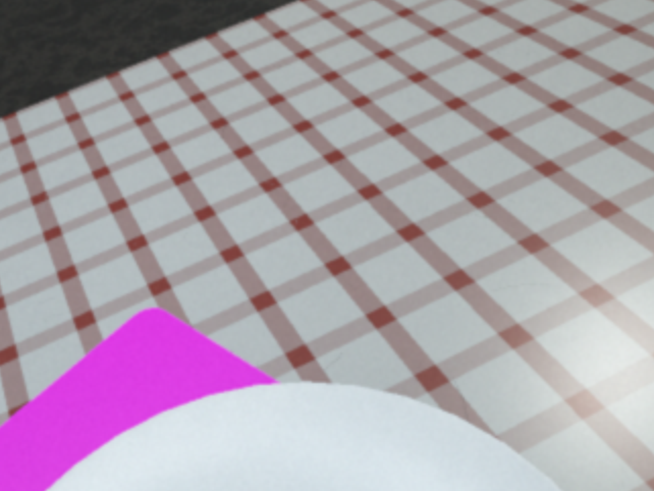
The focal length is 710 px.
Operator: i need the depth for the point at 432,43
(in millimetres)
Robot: 559 millimetres
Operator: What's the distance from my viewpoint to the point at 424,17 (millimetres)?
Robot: 593 millimetres
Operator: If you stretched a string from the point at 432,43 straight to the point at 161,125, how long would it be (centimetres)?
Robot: 21.2 centimetres
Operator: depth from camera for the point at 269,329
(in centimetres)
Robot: 36.5 centimetres
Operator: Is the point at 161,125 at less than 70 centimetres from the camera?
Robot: Yes
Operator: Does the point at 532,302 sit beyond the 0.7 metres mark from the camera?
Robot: No
